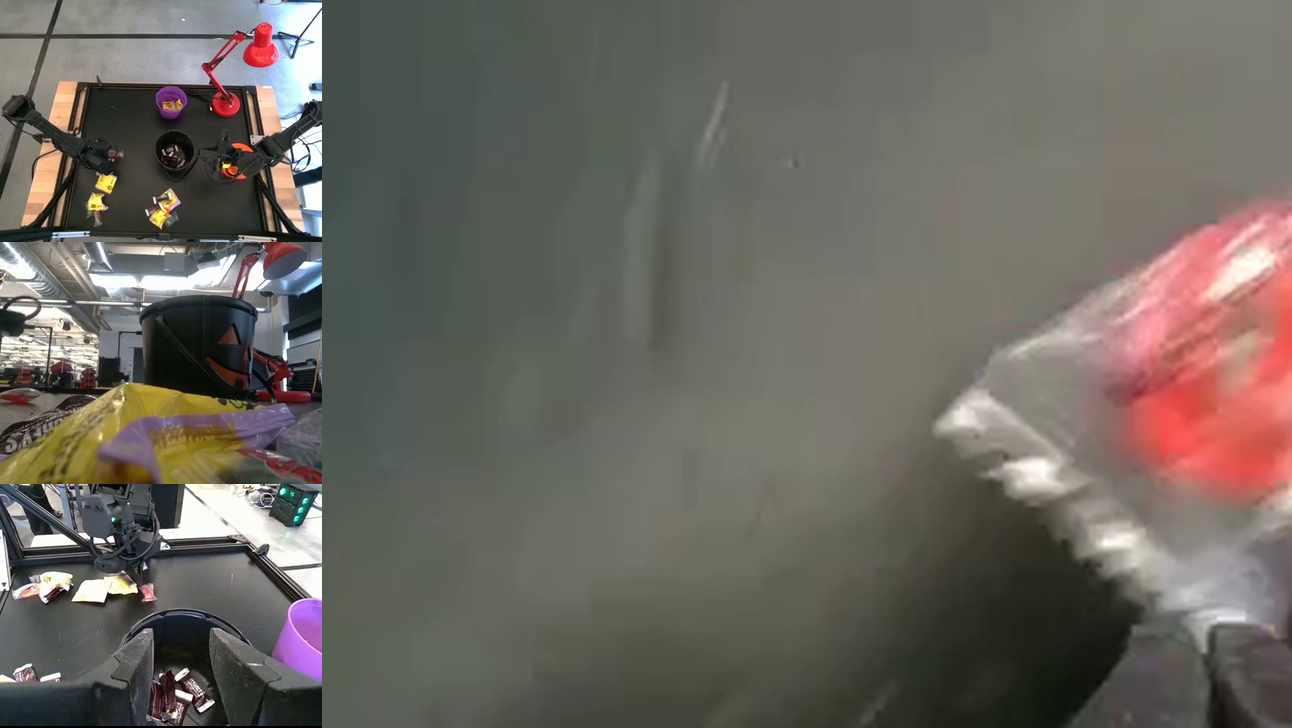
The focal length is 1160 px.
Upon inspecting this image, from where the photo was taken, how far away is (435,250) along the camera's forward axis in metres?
0.125

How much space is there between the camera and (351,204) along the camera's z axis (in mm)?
127

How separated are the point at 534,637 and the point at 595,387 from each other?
2.5 centimetres

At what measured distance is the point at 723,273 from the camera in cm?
12.0

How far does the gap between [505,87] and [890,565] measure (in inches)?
2.38

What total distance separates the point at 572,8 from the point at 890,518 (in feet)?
0.195

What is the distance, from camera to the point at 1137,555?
10.9cm

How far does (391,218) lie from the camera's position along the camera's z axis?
12.6 centimetres

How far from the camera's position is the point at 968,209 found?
0.116m

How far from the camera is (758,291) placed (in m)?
0.119

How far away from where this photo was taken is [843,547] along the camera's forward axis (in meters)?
0.115

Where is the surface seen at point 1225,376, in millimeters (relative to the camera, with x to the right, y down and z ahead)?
(41, 1, 109)

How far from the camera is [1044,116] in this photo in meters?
0.116

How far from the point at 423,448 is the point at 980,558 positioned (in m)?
0.056

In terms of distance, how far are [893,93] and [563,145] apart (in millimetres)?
33

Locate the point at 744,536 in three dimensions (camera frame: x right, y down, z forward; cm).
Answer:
(-0.6, 1.7, 11.7)

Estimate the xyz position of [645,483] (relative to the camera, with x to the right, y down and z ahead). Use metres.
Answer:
(-0.015, 0.012, 0.119)

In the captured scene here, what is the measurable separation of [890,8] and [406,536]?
0.071 m
